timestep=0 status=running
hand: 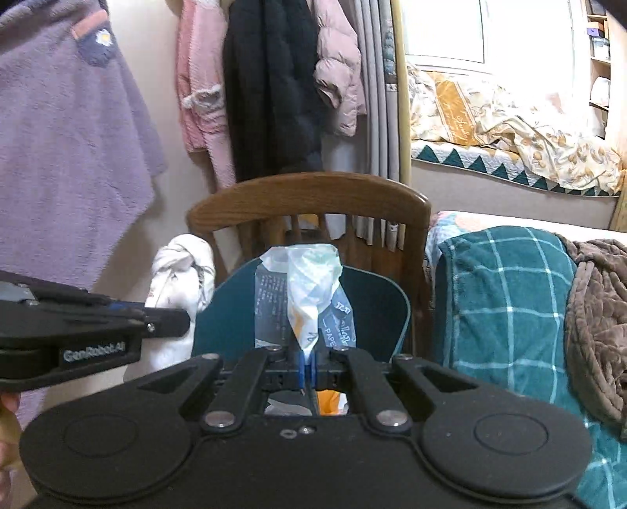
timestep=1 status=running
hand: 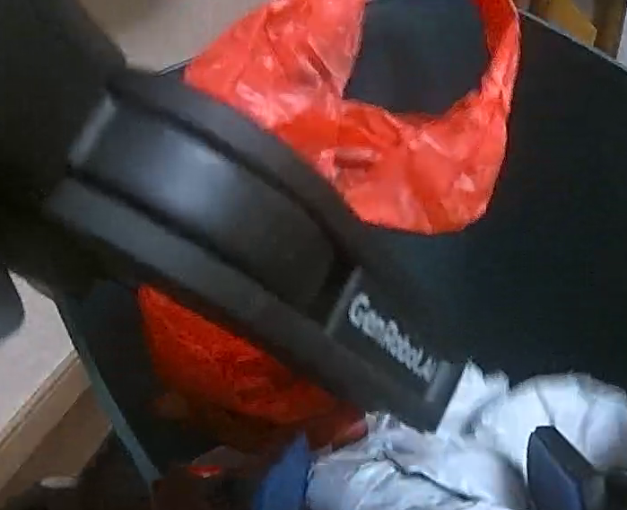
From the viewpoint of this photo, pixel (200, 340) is 16 centimeters away.
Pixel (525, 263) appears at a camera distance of 33 centimeters.
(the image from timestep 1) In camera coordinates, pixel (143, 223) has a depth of 9 centimeters.
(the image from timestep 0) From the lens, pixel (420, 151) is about 126 centimeters away.
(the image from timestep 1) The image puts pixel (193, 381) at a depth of 17 centimeters.
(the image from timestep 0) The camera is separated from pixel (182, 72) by 79 centimeters.
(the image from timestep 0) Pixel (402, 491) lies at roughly 4 centimeters from the camera.
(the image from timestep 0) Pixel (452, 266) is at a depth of 57 centimeters.
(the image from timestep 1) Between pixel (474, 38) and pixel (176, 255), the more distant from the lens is pixel (474, 38).
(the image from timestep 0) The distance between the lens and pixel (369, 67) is 93 centimeters.
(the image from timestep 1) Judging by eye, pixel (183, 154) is 9 centimeters from the camera.
